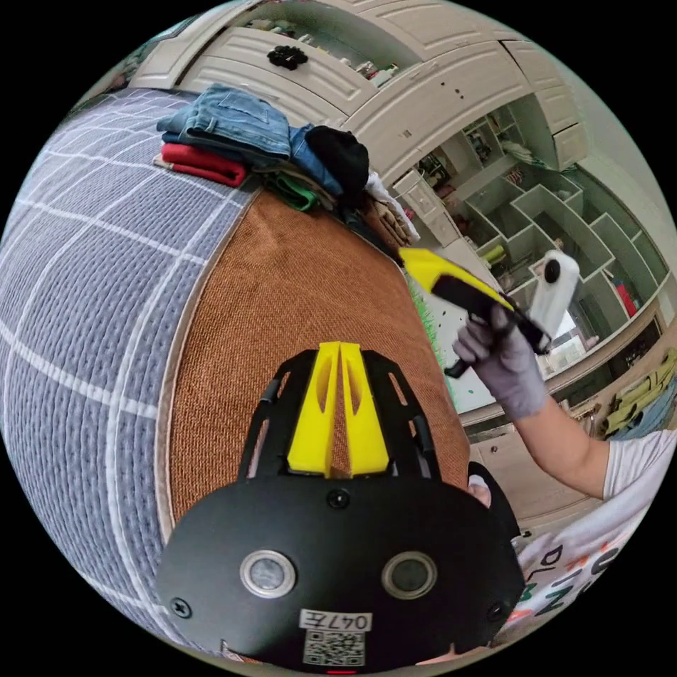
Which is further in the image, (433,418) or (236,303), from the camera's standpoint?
(433,418)

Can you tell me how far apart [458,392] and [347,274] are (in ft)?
6.257

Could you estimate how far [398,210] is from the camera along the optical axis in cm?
94.6

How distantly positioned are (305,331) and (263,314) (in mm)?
97

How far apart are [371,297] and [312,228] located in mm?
336

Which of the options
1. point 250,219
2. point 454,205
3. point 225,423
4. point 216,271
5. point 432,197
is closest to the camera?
point 225,423

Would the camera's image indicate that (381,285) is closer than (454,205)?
Yes

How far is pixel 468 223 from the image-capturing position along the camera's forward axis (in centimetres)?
245.0

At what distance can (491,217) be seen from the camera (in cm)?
227.6

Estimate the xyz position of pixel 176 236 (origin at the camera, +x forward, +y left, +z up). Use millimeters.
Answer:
(306, 339, 216)

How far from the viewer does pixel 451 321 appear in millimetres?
2086

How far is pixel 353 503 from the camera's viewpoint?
0.146 feet

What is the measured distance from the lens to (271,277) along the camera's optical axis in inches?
17.13

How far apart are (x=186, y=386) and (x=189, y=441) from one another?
2.92 inches

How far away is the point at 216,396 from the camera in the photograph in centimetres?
24.2

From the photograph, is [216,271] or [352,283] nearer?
[216,271]

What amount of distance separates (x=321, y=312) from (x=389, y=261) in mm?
782

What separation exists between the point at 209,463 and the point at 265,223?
588 mm

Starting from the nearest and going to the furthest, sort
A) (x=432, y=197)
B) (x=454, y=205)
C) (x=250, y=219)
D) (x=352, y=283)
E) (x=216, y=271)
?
(x=216, y=271) → (x=250, y=219) → (x=352, y=283) → (x=432, y=197) → (x=454, y=205)

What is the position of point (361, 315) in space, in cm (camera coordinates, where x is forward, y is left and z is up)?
(61.1, -7.0, 7.3)

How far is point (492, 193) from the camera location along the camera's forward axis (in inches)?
78.32

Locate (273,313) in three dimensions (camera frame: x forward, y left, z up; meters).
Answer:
(0.391, 0.130, 0.051)

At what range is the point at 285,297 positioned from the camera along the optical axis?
0.429m
